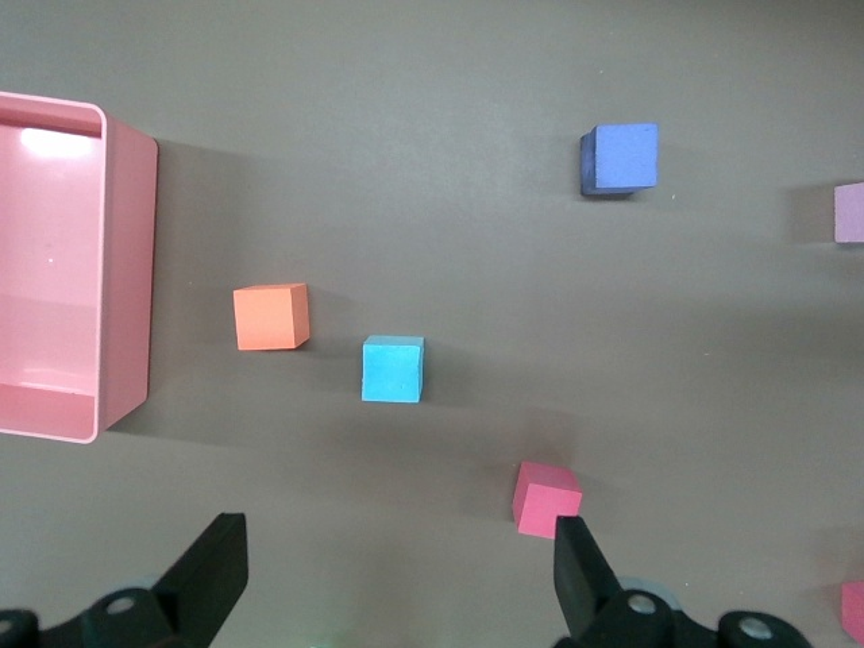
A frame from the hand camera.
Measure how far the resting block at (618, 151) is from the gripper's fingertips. 0.446 meters in a straight line.
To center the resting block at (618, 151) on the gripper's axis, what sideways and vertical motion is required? Move the gripper 0.184 meters to the right and 0.202 meters up.
